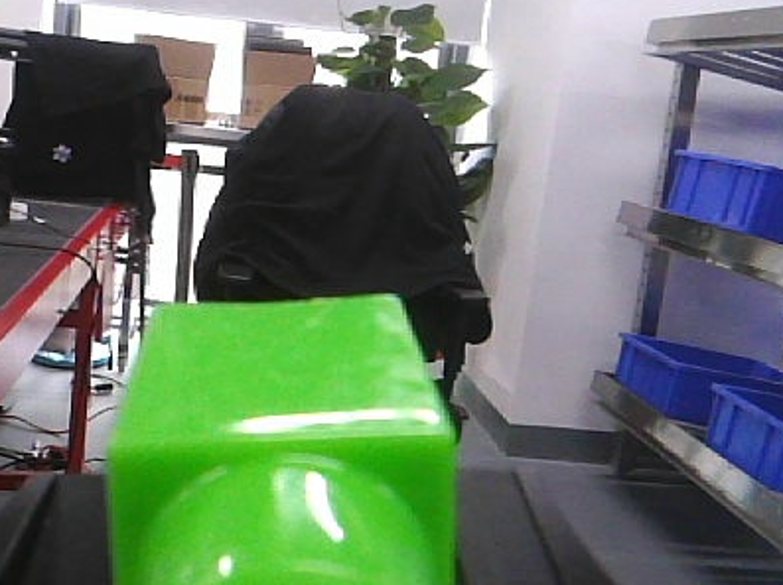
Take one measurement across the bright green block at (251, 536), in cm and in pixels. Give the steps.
Physical span ≈ 3.1 cm
Opposite edges: (112, 539), (457, 533)
Span in the image = √((457 − 112)² + (539 − 533)²) = 345 px
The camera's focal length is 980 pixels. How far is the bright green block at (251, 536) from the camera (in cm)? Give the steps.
Distance from the camera = focal length × physical span / span in the image = 980 × 3.1 / 345 = 8.8 cm
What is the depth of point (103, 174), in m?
2.53
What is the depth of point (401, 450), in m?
0.09
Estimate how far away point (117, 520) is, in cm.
8.8
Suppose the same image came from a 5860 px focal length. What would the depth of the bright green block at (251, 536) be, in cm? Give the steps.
Distance from the camera = focal length × physical span / span in the image = 5860 × 3.1 / 345 = 52.7 cm
